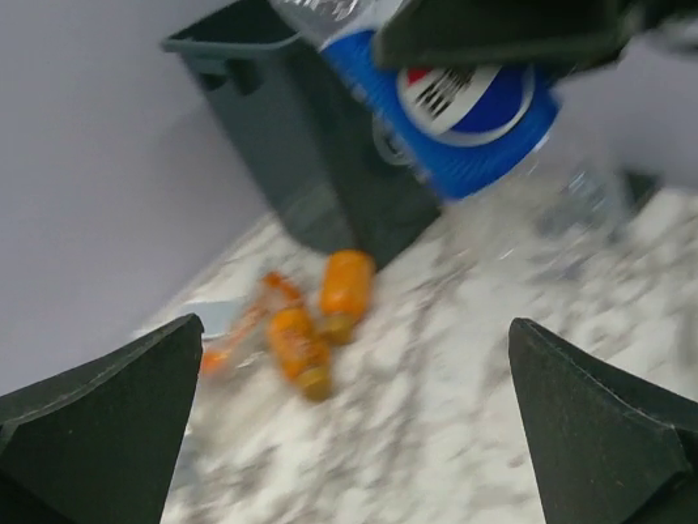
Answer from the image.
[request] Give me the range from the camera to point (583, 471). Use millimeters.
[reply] 94 mm.
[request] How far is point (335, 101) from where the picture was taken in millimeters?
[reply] 553 mm.
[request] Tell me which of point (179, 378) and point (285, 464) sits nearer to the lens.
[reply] Point (179, 378).
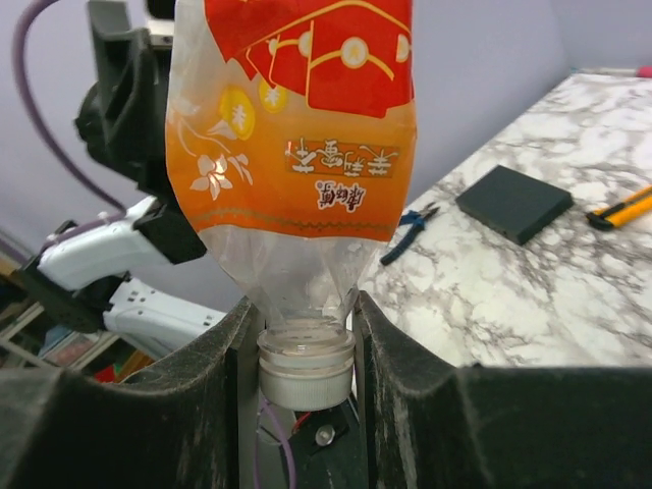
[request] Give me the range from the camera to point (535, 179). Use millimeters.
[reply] 621 mm.
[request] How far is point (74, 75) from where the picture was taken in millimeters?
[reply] 589 mm.
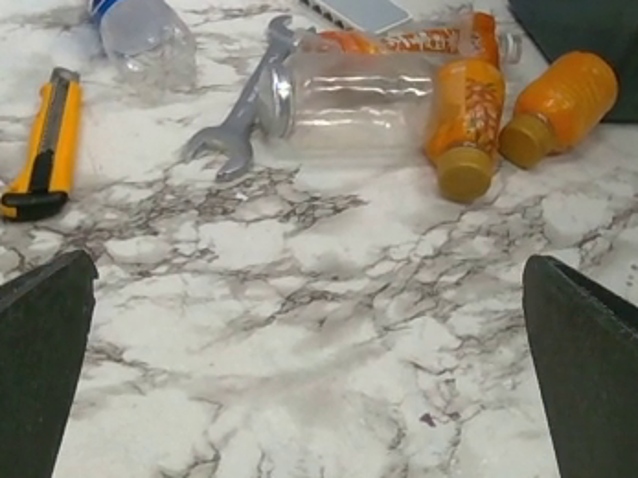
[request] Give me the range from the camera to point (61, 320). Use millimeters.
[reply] 135 mm.
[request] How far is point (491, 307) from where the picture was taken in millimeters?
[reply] 485 mm.
